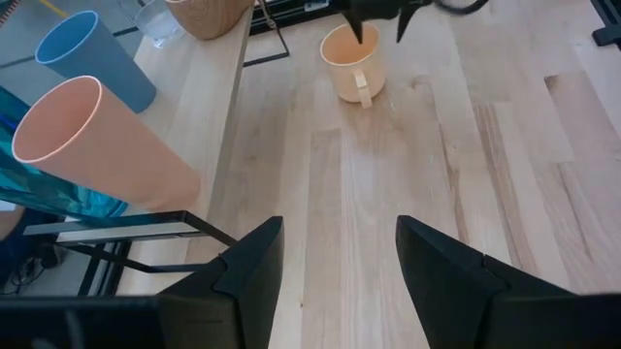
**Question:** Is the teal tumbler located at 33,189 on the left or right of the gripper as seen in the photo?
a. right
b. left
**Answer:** b

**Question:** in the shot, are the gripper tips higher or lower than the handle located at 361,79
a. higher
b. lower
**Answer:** b

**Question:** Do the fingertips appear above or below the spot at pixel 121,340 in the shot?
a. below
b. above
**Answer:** b

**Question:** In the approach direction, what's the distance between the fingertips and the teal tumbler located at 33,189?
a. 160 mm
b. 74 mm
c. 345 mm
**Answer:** a

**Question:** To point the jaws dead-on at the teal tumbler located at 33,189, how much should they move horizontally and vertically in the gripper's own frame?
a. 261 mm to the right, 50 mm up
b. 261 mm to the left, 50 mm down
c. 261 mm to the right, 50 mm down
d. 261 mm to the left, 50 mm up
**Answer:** b

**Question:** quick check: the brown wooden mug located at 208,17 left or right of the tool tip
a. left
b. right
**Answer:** a

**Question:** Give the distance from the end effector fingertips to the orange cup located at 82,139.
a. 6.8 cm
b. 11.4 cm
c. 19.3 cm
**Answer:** c

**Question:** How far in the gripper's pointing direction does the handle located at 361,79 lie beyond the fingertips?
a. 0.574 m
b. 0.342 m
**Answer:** b

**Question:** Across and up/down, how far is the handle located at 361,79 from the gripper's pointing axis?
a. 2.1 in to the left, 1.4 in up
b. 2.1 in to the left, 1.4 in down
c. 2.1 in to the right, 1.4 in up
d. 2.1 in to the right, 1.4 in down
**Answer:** c

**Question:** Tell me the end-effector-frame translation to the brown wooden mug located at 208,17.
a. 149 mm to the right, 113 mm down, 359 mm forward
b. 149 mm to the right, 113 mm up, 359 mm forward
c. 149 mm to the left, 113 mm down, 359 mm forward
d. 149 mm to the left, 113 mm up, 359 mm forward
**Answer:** d

